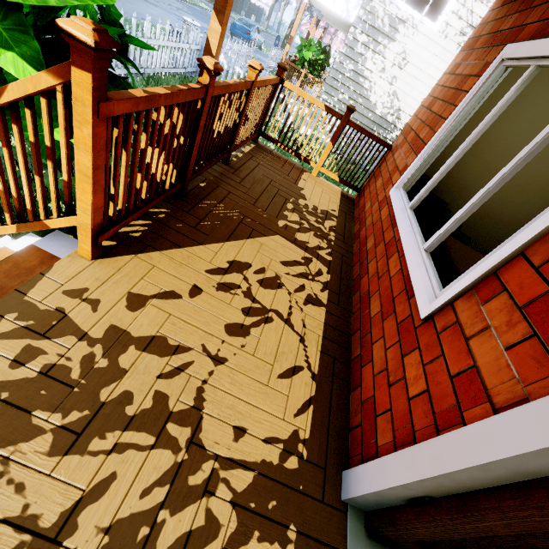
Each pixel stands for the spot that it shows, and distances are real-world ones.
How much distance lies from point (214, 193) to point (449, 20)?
11.2 metres

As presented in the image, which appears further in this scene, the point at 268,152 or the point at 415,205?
the point at 268,152

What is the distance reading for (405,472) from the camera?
1133 mm

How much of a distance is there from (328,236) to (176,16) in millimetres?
20384

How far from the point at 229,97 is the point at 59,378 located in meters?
2.51

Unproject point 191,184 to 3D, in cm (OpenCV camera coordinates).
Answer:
(-83, -90, 276)

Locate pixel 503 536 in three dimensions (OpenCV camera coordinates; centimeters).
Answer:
(81, 92, 96)

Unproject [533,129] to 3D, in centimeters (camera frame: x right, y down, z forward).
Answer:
(335, -187, 355)

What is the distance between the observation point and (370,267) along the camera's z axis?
2605 millimetres

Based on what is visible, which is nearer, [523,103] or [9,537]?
[9,537]

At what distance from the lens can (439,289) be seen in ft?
5.20

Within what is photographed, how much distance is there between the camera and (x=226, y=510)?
1.17 meters

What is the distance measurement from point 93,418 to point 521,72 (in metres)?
5.23

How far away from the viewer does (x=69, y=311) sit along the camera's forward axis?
1440 millimetres

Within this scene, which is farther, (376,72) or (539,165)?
(376,72)

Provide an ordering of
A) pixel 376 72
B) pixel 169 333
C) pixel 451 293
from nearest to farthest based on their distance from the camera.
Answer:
1. pixel 451 293
2. pixel 169 333
3. pixel 376 72

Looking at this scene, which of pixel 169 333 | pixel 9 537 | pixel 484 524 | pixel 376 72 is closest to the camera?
pixel 9 537

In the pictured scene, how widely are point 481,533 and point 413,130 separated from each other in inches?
151

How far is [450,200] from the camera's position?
14.0ft

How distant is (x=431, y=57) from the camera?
9.31 meters

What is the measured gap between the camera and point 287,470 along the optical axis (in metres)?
1.38

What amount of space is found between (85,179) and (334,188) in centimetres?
382

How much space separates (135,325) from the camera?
1542mm
